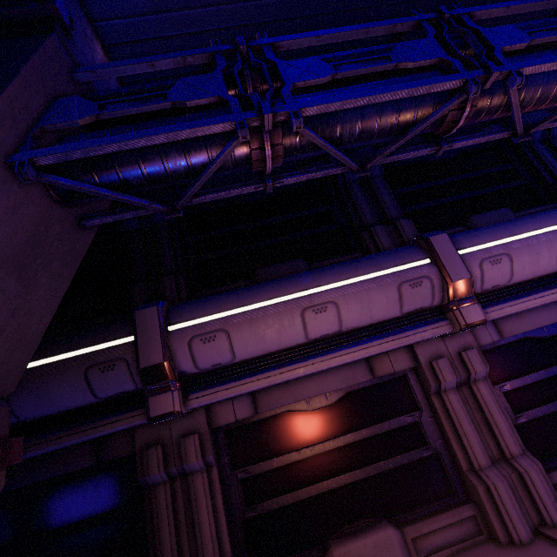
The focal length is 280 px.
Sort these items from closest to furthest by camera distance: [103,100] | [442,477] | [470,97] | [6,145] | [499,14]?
[6,145]
[103,100]
[470,97]
[499,14]
[442,477]

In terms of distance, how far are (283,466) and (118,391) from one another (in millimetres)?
2988

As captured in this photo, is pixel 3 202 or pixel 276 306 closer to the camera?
pixel 3 202

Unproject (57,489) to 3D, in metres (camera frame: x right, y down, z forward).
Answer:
(-3.66, 3.50, 4.62)

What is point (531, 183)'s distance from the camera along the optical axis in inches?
276

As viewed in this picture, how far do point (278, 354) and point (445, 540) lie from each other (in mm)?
3768

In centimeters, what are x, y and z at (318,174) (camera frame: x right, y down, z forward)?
(53, -138, 370)

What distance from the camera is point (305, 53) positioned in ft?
15.8

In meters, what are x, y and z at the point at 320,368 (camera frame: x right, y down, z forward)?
(0.68, 1.46, 4.50)

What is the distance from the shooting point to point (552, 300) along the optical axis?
5004 millimetres

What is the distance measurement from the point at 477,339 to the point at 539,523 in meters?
2.74

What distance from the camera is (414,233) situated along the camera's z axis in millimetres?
5852

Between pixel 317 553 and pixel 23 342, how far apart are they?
5013 millimetres

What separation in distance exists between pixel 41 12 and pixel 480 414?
7864 mm

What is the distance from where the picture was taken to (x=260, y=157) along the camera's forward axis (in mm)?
3209

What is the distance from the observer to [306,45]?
325 centimetres

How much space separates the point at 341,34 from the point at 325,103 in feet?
3.99

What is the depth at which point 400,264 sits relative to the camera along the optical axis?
4.83m

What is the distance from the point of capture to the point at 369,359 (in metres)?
5.30

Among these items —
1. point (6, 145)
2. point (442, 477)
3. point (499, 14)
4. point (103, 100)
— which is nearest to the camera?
point (6, 145)

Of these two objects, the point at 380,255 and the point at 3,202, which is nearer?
the point at 3,202

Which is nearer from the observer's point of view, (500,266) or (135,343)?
(135,343)

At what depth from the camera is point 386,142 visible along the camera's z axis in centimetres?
736
